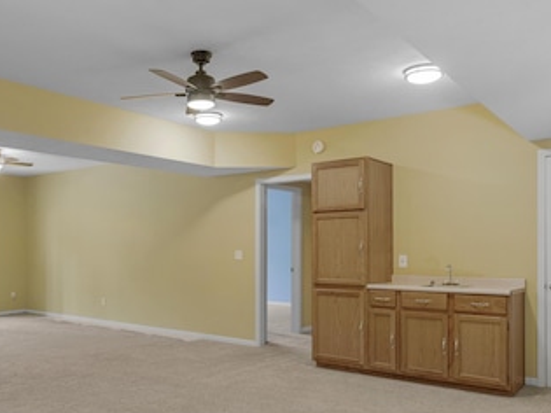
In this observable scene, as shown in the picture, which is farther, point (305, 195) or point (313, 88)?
point (305, 195)

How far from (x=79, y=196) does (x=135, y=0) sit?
691 centimetres

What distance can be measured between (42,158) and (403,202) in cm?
538

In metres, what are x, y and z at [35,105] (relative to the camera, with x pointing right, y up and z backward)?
(-2.10, 0.88, -4.82)

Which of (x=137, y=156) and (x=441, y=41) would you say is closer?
(x=441, y=41)

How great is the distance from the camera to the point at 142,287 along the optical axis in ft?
27.9

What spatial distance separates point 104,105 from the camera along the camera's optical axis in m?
5.48

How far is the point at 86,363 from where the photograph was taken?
594cm

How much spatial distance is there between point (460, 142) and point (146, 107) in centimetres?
314

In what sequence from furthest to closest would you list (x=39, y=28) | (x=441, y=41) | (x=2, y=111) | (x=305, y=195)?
(x=305, y=195), (x=2, y=111), (x=39, y=28), (x=441, y=41)

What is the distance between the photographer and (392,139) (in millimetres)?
6370

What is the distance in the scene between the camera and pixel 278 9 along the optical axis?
137 inches

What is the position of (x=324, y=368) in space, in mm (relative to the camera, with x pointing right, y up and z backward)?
(501, -1718, -6015)

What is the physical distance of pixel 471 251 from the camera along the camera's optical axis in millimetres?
5860

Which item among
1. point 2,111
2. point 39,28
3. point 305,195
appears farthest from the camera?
point 305,195

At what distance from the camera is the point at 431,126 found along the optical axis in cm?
612

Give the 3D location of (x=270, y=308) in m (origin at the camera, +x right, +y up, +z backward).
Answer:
(-0.13, -2.05, -11.27)

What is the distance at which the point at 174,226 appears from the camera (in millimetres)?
8195

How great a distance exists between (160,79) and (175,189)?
357cm

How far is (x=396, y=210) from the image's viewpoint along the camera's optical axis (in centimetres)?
633

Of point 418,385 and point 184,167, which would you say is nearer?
point 418,385

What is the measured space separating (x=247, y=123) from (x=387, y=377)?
3.07 meters

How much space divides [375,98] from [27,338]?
5.52 m
